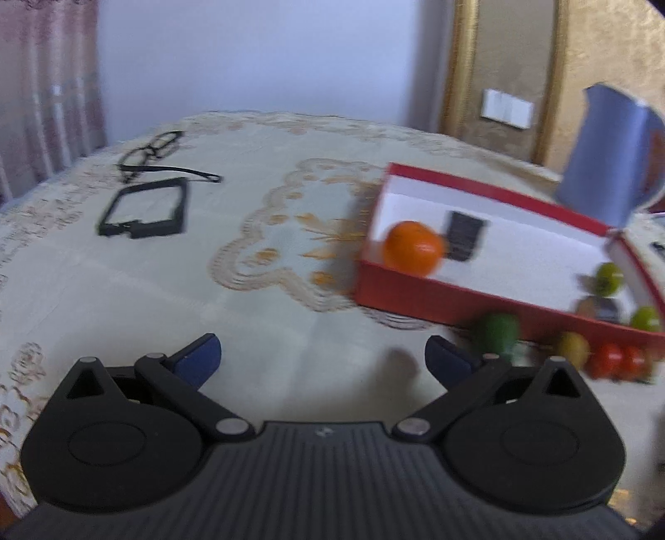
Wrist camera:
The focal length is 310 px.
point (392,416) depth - 131 millimetres
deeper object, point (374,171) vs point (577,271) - point (374,171)
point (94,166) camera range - 386 millimetres
